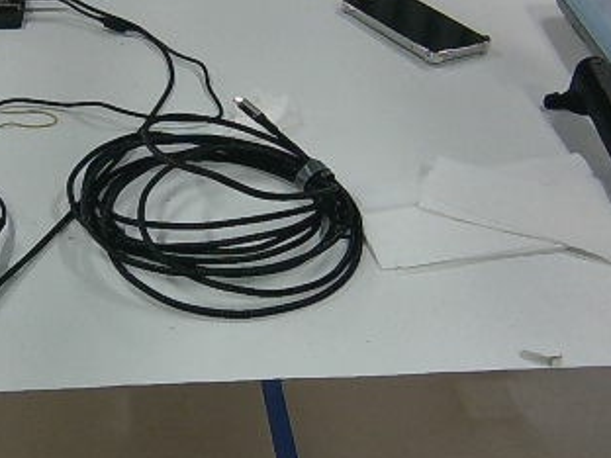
Check whether the distance from the camera to the surface at (441, 149) is below 100 cm. Reply YES or NO.
=> YES.
Depth of the surface at (290, 143) from the viewer?
=> Around 75.5 cm.
Would the surface at (333, 188) be more than 120 cm from the camera in this shot? Reply YES or NO.
=> NO.
